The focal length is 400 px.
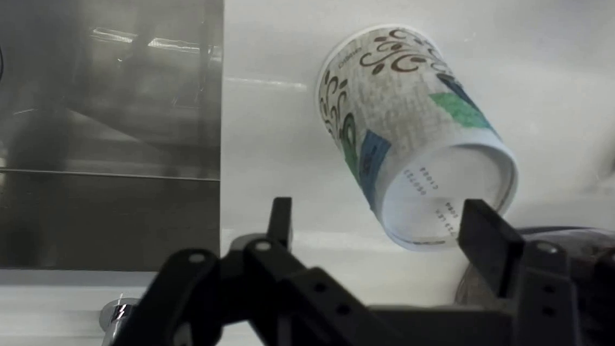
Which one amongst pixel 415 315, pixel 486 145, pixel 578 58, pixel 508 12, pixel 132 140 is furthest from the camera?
pixel 132 140

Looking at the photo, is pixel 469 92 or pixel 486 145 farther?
pixel 469 92

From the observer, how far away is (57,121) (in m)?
0.435

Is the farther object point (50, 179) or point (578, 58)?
point (50, 179)

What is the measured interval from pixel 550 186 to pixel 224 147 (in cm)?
25.9

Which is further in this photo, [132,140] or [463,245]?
[132,140]

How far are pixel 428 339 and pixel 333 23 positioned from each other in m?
0.192

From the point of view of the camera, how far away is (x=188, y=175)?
487mm

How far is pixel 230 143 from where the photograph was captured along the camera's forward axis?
0.271 metres

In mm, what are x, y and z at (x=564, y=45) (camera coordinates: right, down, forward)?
(163, -81, 256)

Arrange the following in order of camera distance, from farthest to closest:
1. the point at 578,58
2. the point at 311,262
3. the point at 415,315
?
the point at 311,262 > the point at 578,58 > the point at 415,315

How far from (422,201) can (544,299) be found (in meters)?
0.085

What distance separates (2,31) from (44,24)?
0.042 metres

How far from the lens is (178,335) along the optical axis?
0.084 metres

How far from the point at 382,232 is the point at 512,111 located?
13.3 centimetres

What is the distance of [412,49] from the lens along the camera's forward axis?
0.704ft

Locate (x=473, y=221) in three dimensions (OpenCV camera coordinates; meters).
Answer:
(0.063, 0.018, 0.152)

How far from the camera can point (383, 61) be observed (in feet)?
0.686

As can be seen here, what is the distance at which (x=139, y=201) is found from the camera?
45.4 cm

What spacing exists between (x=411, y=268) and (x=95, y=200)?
34.8 centimetres

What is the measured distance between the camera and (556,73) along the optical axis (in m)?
0.267

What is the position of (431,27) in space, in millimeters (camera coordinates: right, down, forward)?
(74, -87, 240)

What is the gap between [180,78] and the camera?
426 mm
